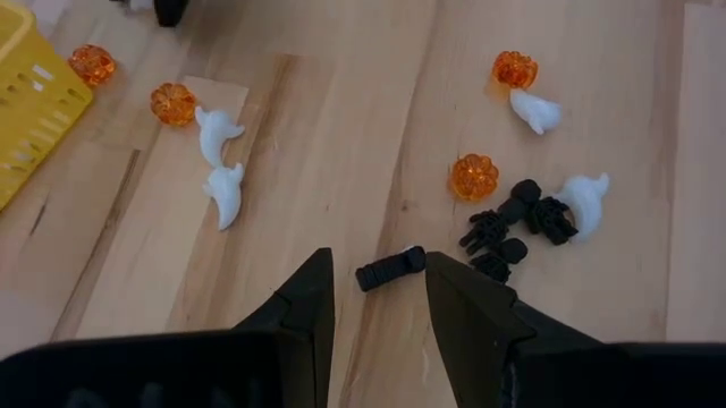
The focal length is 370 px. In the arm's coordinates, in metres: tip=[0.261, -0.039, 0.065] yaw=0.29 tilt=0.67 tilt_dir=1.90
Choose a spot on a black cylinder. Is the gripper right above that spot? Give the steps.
Black cylinder: pixel (388, 269)
Spot straight below the gripper: (391, 292)
Gap right in the image ≈ -0.002 m
Gap up in the image ≈ 0.010 m
Image right, in the arm's axes = (cos(yaw), sin(yaw)) = (cos(0.29), sin(0.29)) = (0.958, 0.286)
Image up, in the arm's axes = (-sin(yaw), cos(yaw)) = (-0.286, 0.958)
Move = gap right · image right + gap up · image up = -0.002 · (0.958, 0.286) + 0.010 · (-0.286, 0.958) = (-0.005, 0.009) m
Goal = tip + move = (0.261, -0.039) + (-0.005, 0.009) = (0.256, -0.030) m
Distance to move = √((-0.005)² + 0.009²) = 0.010 m
Lined up (within 0.02 m)? 0.010 < 0.02, so yes
